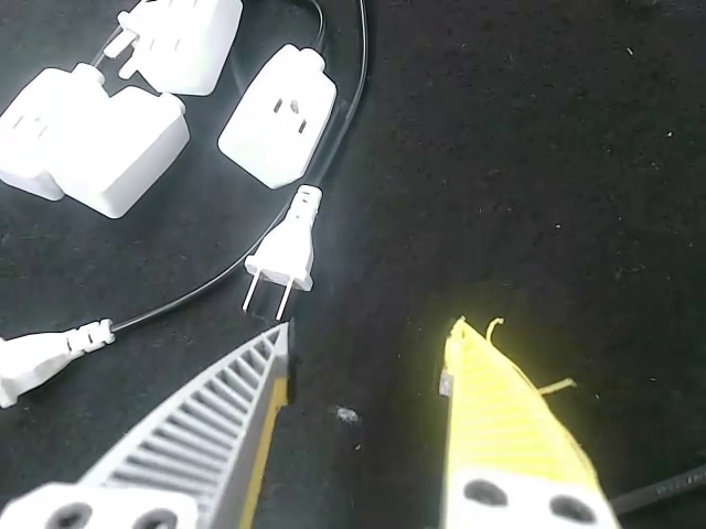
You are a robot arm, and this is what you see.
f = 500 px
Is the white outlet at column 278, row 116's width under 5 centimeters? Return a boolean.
True
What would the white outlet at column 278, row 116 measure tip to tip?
5.7 centimeters
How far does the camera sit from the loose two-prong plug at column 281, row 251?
17.7 centimeters
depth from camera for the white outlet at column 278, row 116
18.4 centimeters
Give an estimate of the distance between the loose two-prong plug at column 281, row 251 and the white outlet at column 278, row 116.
5.0 centimeters
